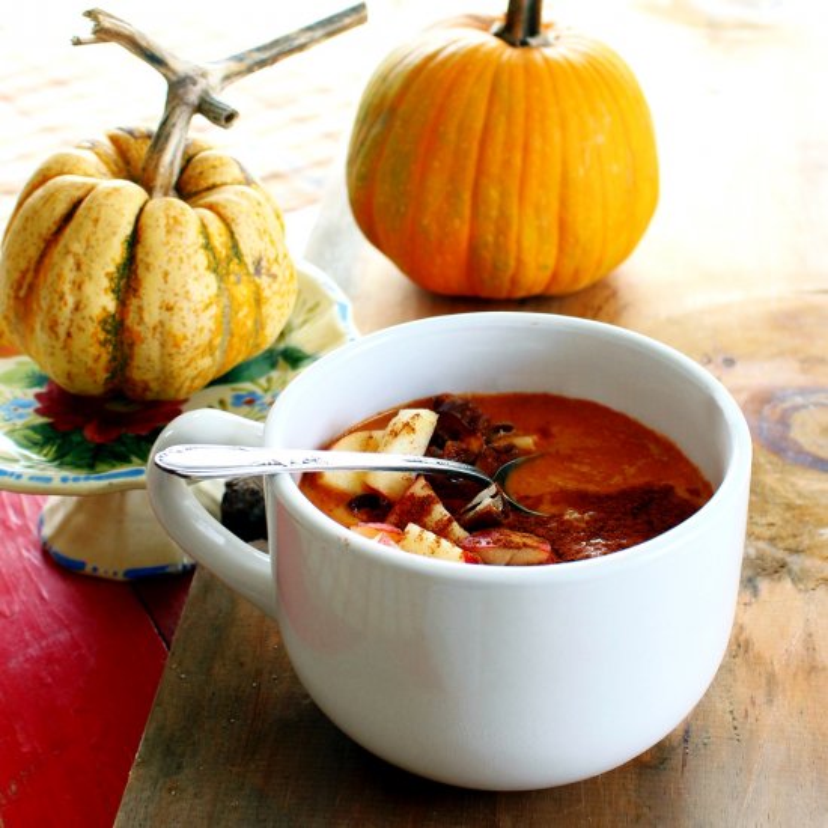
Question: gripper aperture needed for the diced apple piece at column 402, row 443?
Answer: Around 1.2cm.

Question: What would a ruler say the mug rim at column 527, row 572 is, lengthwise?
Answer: Around 11.0cm.

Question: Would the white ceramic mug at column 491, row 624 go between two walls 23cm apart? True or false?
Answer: True.

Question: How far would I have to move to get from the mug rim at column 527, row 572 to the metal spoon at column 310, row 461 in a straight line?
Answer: Around 6.8cm.

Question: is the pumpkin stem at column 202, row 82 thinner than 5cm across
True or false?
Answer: False.

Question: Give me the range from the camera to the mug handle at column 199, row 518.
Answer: Around 49.7cm.

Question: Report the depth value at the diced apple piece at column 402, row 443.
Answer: Around 50.9cm.

